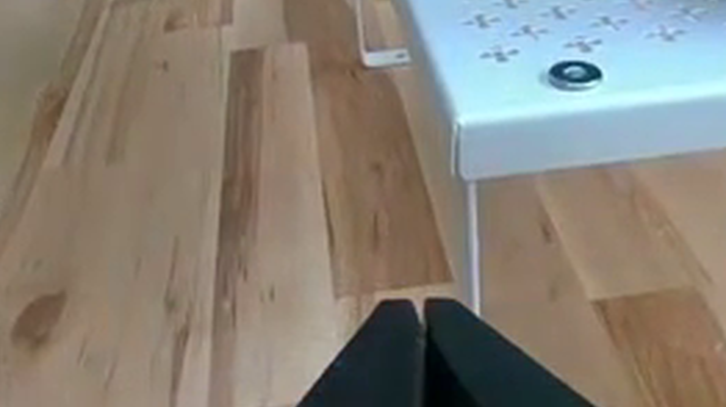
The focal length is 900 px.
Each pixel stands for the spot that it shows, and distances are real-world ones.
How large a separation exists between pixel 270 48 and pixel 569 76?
0.375 metres

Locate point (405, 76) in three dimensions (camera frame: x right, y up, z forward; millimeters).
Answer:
(22, 67, 469)

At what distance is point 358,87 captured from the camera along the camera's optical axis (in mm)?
466

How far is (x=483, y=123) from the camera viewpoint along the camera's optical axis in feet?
0.490

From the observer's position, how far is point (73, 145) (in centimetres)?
44.0

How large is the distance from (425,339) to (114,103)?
41.1 cm

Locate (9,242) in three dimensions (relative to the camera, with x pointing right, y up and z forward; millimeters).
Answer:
(-150, -16, 376)

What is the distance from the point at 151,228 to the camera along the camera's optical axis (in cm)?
37.4

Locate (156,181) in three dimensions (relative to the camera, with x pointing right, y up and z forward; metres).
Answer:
(-0.094, 0.010, 0.406)

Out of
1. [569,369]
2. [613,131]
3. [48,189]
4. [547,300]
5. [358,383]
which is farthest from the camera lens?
[48,189]

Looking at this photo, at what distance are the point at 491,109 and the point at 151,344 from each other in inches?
7.92

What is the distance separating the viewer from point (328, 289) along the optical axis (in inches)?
13.05

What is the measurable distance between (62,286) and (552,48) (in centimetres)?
24.3

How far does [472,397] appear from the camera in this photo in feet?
0.257

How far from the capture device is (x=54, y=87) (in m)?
0.500

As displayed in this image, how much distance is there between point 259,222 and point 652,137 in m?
0.237

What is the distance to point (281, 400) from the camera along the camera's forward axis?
289mm

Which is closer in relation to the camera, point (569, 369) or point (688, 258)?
point (569, 369)

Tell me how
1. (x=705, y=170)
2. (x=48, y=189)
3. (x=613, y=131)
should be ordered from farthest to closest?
1. (x=48, y=189)
2. (x=705, y=170)
3. (x=613, y=131)

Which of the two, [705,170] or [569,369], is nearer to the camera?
[569,369]

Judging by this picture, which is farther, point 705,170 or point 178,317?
point 705,170

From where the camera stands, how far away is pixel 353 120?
43.6cm
